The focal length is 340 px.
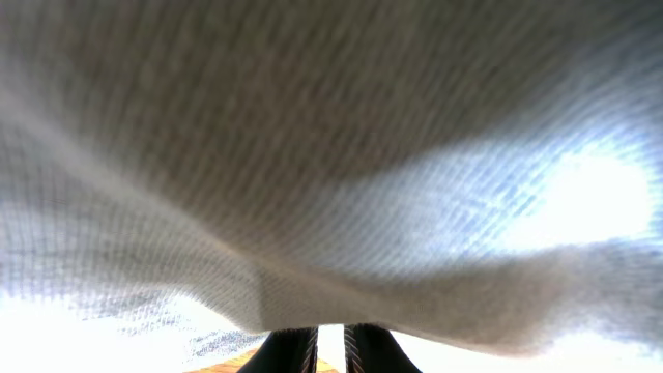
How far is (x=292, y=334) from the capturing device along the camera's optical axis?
70 millimetres

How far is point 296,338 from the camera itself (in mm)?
71

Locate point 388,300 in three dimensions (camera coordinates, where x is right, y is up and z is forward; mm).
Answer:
(14, -28, 82)

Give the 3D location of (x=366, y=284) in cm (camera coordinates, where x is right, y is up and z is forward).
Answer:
(0.8, -2.3, 7.9)

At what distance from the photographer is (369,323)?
7.5 cm

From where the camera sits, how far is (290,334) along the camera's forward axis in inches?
2.75

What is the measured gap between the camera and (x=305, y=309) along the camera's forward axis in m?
0.081

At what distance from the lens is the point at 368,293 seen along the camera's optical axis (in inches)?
3.14

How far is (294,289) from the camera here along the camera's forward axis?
0.260 ft

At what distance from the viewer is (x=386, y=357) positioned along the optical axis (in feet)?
0.196

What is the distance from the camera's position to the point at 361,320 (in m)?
0.084
